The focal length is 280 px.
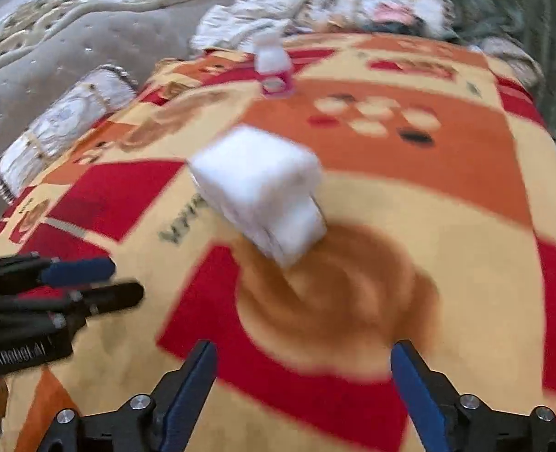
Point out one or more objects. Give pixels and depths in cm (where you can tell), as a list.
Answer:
- bottle (272, 67): 35.4 cm
- padded headboard (82, 46)
- block (259, 195): 15.7 cm

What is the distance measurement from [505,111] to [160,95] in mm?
799

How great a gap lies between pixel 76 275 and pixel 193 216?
0.11 metres

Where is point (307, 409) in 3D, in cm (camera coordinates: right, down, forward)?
(1.4, 8.9, 11.7)

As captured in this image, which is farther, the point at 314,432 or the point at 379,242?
the point at 379,242

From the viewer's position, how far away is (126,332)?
0.17 m

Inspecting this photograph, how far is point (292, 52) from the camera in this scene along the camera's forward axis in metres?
0.61

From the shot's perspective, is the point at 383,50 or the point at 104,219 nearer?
the point at 104,219

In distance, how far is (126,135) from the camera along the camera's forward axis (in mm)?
447

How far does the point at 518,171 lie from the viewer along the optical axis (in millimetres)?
201

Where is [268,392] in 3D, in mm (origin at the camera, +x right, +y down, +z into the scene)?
(-6, 84, 127)

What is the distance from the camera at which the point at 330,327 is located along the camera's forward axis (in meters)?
0.14

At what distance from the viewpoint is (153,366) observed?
149 millimetres

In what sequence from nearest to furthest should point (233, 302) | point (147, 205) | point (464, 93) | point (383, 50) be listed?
point (233, 302) < point (147, 205) < point (464, 93) < point (383, 50)

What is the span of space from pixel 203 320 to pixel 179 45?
1.64m

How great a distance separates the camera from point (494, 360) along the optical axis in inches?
4.19

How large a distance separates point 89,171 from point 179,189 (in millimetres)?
256

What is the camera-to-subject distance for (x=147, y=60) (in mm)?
1117
